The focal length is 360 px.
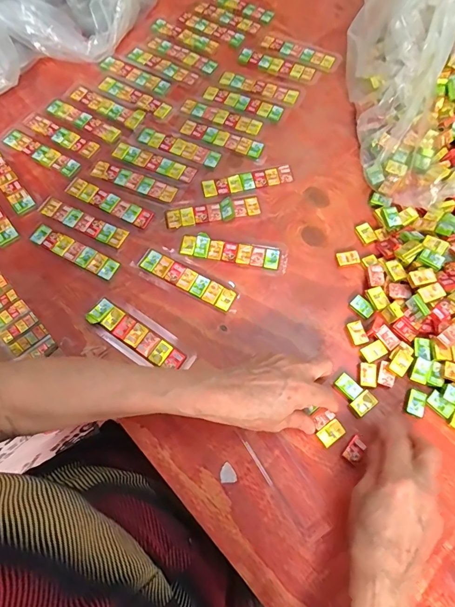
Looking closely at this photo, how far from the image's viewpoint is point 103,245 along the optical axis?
44.7 centimetres

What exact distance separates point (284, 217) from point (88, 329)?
0.276 meters

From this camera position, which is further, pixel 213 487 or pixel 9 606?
pixel 213 487

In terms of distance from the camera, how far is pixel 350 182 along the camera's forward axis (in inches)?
19.15

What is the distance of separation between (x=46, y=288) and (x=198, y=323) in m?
0.188

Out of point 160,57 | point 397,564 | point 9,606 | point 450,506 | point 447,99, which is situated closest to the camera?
point 9,606

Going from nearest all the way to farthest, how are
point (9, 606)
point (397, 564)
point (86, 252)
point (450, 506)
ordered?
point (9, 606) < point (397, 564) < point (450, 506) < point (86, 252)

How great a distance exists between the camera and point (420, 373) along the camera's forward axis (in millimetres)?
382

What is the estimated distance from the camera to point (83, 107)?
1.711 ft

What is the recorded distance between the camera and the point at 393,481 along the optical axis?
28.4 cm

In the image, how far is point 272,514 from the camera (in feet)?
1.130

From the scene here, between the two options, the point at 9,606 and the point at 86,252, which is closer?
the point at 9,606

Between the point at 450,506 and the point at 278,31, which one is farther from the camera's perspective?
the point at 278,31

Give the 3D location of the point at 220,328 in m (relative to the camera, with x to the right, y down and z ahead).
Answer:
(-0.008, 0.029, 0.412)

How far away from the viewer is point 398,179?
45.2 cm

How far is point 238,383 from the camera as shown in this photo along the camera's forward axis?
12.87 inches

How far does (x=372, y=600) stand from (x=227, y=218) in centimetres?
38.9

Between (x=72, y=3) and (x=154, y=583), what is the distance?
2.554 feet

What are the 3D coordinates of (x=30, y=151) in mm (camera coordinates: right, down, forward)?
(-271, -208, 499)

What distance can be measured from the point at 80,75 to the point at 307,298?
49.9 cm

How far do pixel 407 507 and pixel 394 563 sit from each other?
0.039 m

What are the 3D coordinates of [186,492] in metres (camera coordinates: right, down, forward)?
(-0.040, 0.183, 0.351)

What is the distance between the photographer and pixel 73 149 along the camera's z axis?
0.502 m
